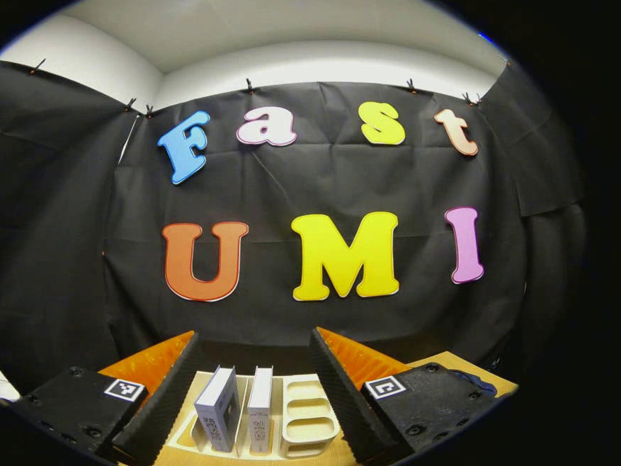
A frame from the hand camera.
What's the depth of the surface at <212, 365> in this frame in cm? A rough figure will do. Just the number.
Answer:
61
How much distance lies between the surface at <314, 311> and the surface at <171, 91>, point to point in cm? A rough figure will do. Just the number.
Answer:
187
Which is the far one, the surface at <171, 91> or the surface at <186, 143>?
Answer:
surface at <171, 91>
